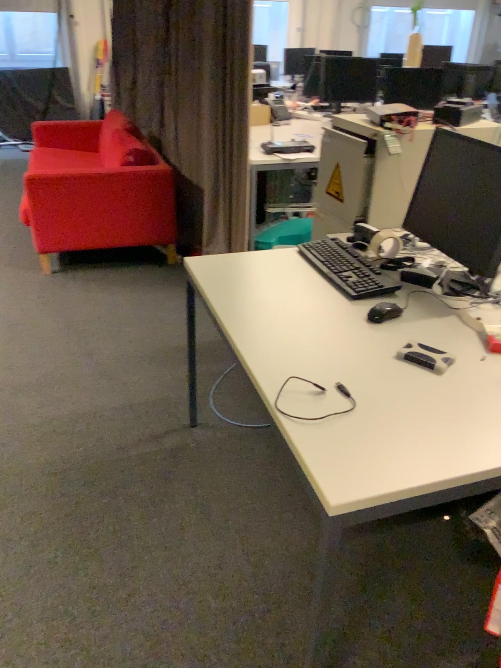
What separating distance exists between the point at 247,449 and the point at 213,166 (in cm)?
184

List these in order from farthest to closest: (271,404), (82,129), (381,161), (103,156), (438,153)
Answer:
(82,129) > (103,156) > (381,161) > (438,153) > (271,404)

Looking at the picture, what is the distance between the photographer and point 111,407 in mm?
2364

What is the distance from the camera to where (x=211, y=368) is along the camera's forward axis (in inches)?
104

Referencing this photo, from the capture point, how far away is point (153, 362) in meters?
2.68

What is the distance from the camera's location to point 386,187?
7.35 ft

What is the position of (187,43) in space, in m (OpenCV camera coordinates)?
(-0.37, -1.70, 3.22)

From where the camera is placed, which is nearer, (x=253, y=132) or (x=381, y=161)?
(x=381, y=161)

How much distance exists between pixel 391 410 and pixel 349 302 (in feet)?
1.72

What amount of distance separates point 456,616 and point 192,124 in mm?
2874

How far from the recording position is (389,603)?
160 cm

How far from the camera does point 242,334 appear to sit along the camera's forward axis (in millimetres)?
1469

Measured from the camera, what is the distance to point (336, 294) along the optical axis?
5.56 feet

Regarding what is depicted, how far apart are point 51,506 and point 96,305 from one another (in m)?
1.55

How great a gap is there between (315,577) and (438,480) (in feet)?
1.38

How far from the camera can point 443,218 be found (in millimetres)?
1720

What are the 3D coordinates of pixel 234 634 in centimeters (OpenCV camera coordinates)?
(-4, 81, 150)

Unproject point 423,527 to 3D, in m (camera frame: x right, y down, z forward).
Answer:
(0.56, 0.63, 1.82)

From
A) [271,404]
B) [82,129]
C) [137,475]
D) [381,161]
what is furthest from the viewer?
[82,129]

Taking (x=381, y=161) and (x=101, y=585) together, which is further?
(x=381, y=161)

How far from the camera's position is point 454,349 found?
141cm

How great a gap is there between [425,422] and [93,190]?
2858mm
